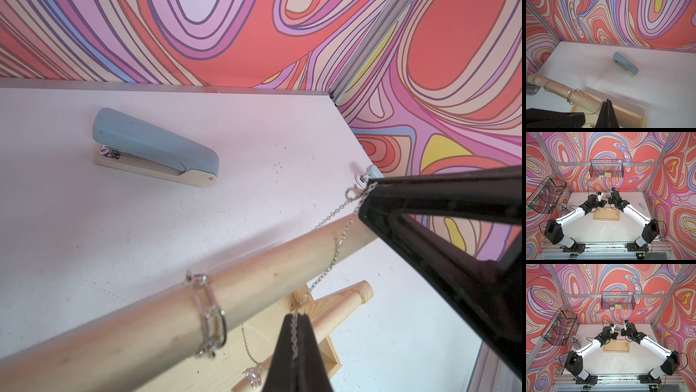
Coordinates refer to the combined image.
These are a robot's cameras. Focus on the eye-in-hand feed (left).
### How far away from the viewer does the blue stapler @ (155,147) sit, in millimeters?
Estimated at 286 mm.

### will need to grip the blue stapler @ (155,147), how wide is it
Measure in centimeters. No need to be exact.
7 cm or so.

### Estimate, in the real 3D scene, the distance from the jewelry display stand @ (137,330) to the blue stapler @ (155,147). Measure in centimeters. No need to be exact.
About 28 cm.

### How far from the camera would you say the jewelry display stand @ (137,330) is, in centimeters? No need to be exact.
Maybe 6 cm.

